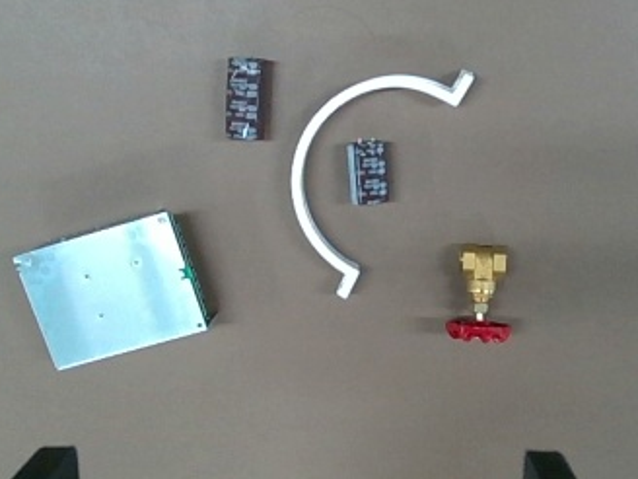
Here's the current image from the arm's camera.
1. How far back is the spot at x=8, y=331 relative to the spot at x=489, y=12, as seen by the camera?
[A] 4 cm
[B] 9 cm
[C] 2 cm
[B] 9 cm
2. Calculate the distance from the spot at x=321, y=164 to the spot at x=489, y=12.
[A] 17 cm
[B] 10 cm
[A] 17 cm
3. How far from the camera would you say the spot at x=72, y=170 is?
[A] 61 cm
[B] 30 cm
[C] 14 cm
[A] 61 cm
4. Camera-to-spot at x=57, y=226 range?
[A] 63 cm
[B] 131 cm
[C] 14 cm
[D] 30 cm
[A] 63 cm
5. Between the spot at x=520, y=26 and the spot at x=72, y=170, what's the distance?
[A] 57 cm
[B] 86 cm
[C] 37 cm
[C] 37 cm
